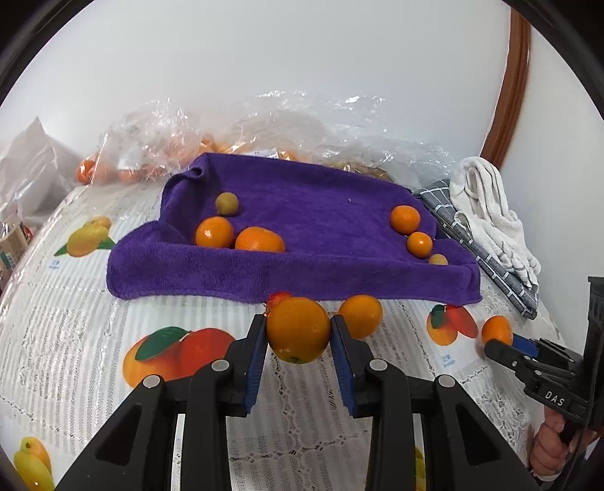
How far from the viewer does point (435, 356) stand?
16.5 cm

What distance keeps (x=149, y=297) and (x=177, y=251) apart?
0.05 metres

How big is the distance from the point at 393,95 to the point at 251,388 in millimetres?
538

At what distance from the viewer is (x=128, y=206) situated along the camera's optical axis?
0.22m

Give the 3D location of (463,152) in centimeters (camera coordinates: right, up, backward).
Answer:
(46.7, 31.0, -48.1)

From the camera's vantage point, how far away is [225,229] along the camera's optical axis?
7.17 inches

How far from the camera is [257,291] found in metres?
0.17

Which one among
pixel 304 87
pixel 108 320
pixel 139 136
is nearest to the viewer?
pixel 108 320

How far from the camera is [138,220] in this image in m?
0.21

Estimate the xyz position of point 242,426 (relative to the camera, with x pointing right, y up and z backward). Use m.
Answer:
(-0.032, -0.093, -0.104)

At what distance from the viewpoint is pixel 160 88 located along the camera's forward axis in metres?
0.28

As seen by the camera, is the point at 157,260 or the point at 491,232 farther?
the point at 491,232

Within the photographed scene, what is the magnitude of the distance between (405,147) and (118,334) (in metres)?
0.46

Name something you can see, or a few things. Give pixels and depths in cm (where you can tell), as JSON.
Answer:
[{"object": "small green fruit", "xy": [227, 203], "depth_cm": 22.6}, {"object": "purple towel", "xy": [302, 226], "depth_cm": 25.2}, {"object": "small pale fruit", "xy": [438, 260]}, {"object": "smooth orange", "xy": [298, 329], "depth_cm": 10.3}]

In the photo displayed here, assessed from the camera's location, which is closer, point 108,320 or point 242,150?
point 108,320

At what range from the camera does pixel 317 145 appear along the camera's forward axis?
0.34 meters

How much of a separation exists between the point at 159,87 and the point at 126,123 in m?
0.12

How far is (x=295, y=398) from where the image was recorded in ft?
0.41
